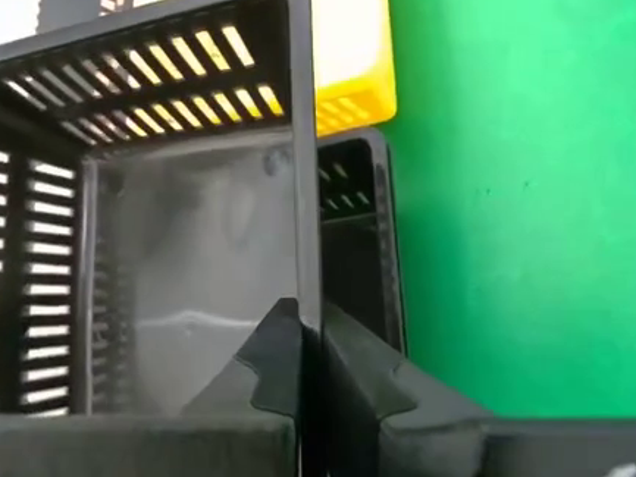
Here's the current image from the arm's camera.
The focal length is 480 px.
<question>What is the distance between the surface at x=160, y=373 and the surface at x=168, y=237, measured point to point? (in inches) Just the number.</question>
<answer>1.9</answer>
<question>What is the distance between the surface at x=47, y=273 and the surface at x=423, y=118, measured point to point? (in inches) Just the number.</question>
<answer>6.3</answer>
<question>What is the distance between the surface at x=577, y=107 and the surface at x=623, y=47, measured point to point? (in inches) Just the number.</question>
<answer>1.0</answer>
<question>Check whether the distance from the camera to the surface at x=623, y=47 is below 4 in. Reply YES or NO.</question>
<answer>NO</answer>
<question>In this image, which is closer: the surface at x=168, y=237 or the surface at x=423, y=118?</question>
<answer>surface at x=168, y=237</answer>
